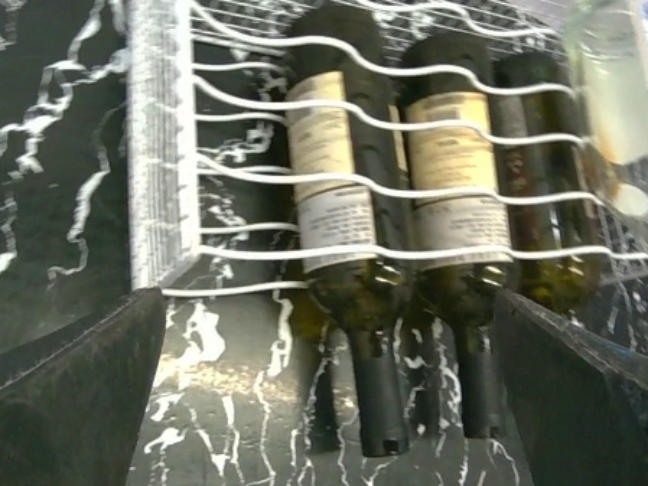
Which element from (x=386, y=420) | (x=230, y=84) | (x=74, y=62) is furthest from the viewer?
(x=230, y=84)

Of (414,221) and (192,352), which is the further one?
(414,221)

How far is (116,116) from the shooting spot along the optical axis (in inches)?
14.60

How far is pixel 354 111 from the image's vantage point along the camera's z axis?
35.9 cm

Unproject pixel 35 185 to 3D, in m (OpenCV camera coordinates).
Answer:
(-0.172, -0.034, 0.338)

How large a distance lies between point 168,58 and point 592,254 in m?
0.303

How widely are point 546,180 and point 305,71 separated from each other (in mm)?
187

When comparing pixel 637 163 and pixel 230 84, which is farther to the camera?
pixel 230 84

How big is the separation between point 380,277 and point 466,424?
0.126m

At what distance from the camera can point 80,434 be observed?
0.334 ft

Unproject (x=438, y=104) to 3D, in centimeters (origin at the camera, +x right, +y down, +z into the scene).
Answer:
(8.1, -9.9, 39.9)

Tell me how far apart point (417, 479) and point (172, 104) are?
0.307 metres

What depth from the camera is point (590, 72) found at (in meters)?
0.374

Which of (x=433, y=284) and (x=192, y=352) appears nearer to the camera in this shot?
(x=192, y=352)

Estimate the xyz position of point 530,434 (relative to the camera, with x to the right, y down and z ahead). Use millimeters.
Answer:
(46, 42, 124)

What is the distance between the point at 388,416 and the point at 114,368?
0.254 meters

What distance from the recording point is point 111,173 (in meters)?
0.360

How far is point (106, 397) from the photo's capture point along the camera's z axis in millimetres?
113

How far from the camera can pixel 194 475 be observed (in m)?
0.337

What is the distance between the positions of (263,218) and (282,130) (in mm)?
72

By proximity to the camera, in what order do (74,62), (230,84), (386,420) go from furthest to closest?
(230,84) > (74,62) > (386,420)

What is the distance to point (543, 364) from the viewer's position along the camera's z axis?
0.116 metres

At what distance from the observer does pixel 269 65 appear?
433 millimetres
